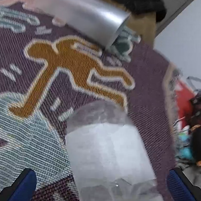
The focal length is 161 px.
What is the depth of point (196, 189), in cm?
7.7
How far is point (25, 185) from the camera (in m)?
0.09
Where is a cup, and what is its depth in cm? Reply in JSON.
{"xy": [112, 166], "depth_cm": 11.0}
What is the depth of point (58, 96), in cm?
18.6
